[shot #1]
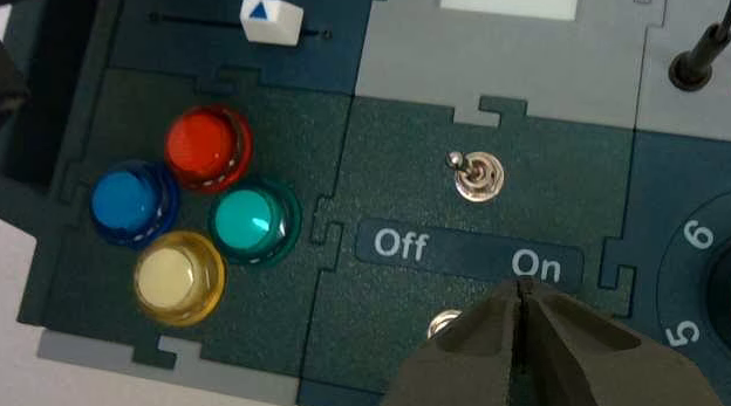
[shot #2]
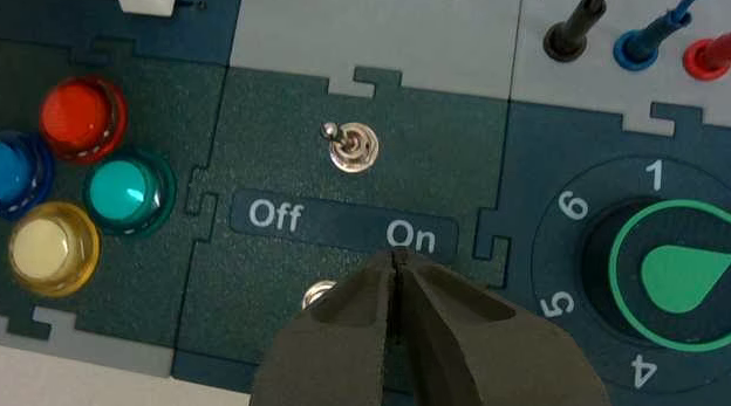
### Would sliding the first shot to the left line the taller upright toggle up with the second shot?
yes

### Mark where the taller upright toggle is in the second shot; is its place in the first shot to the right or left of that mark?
right

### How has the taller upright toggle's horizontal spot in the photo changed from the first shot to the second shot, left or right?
left

